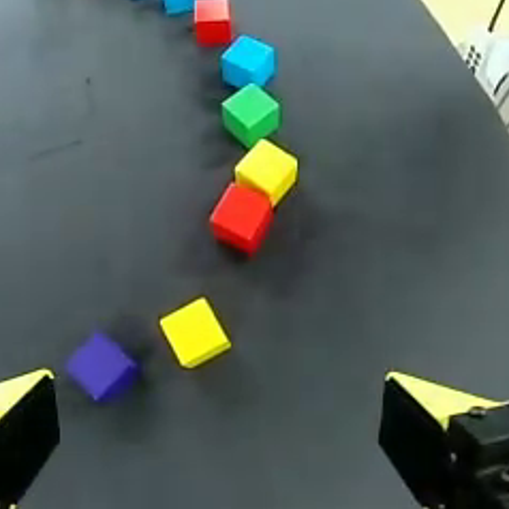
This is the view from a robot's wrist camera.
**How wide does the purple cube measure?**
About 3.6 cm

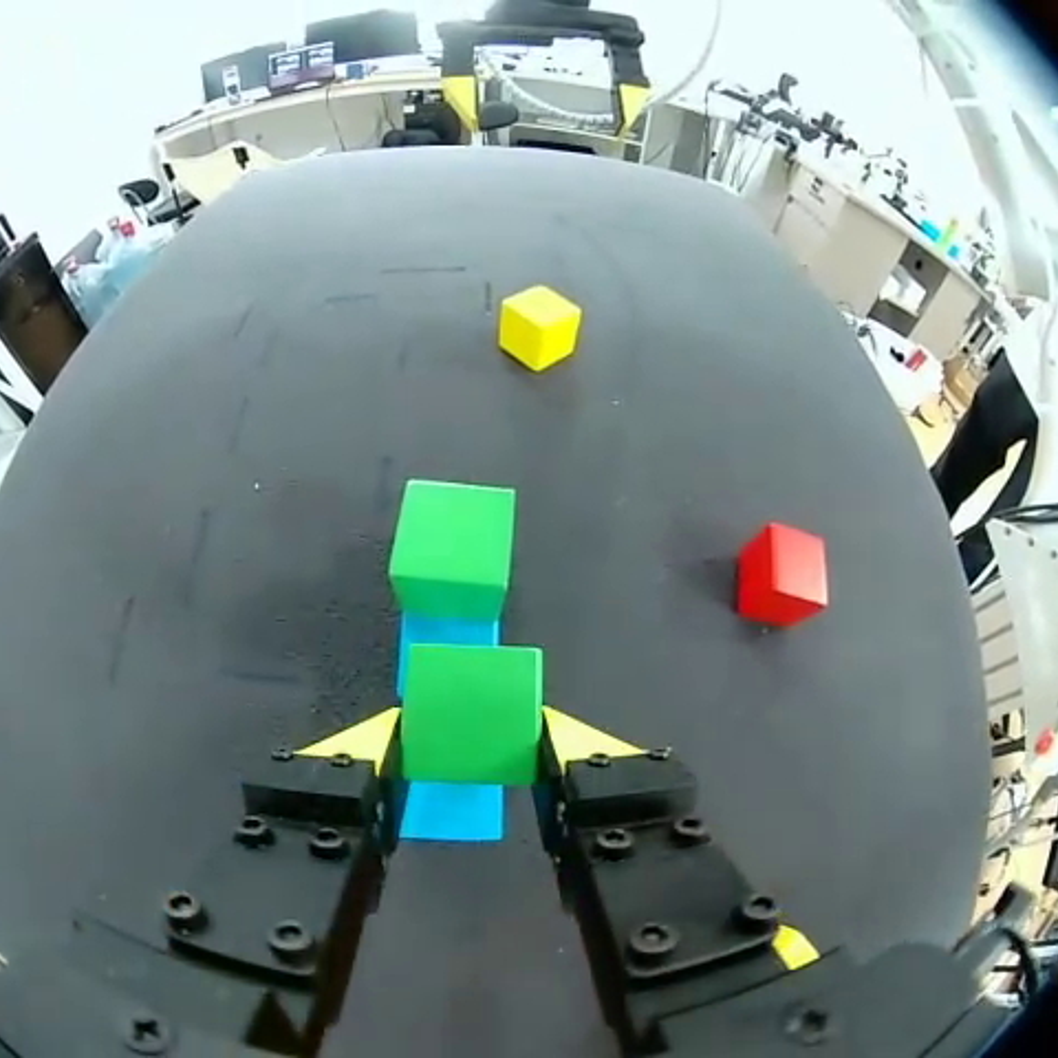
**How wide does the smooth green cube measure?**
About 3.0 cm

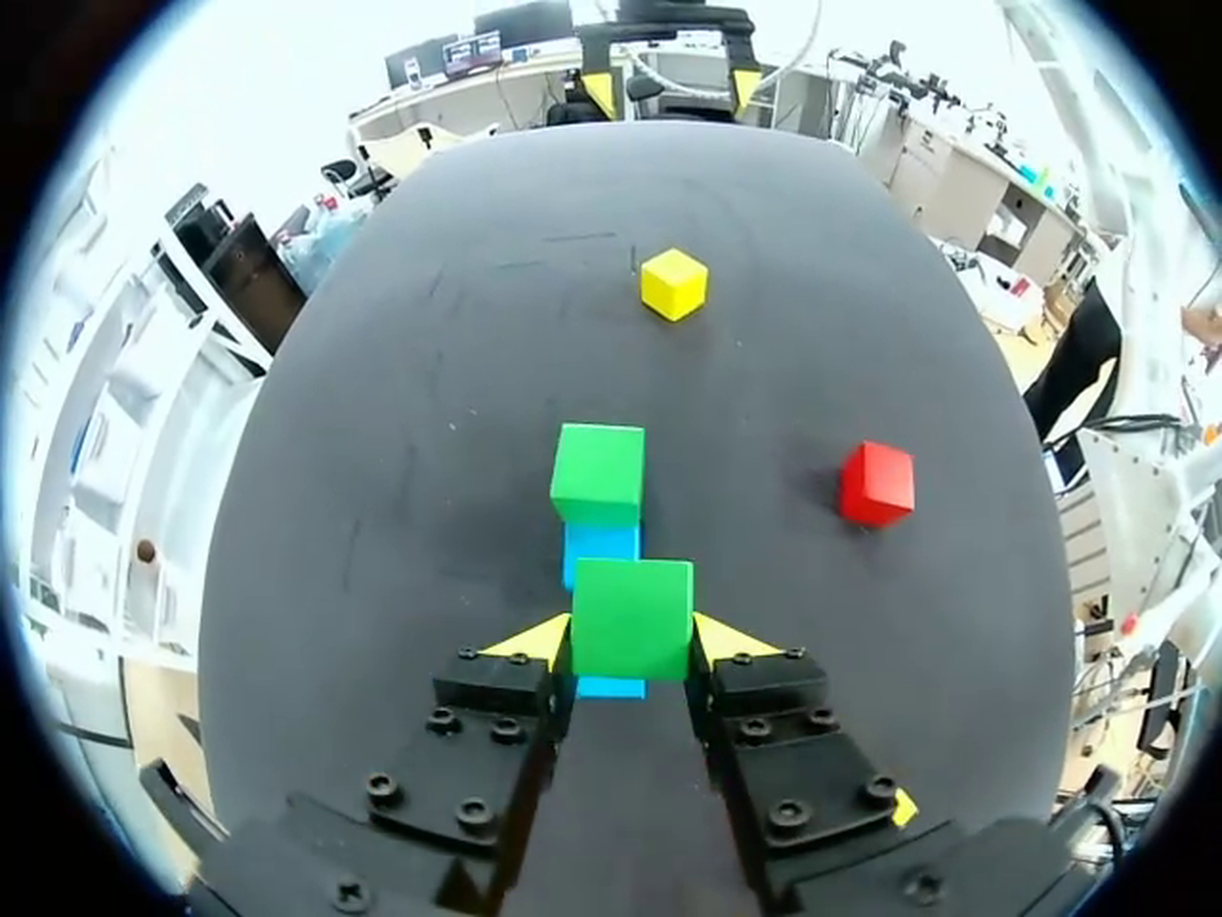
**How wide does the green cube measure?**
About 2.9 cm

